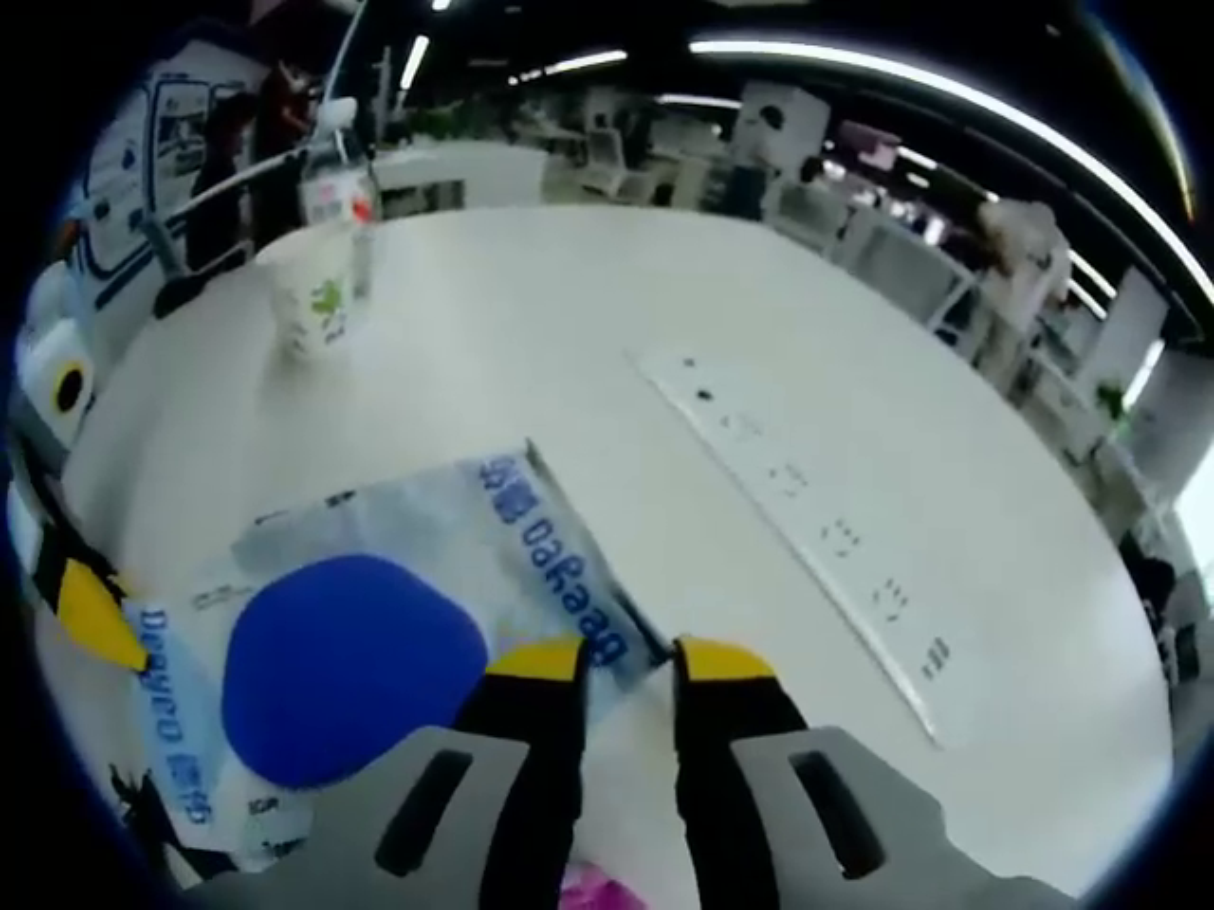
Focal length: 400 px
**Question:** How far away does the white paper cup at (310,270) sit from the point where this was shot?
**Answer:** Close to 6.1 in.

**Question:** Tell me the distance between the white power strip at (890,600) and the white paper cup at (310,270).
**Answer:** I get 14.1 in.

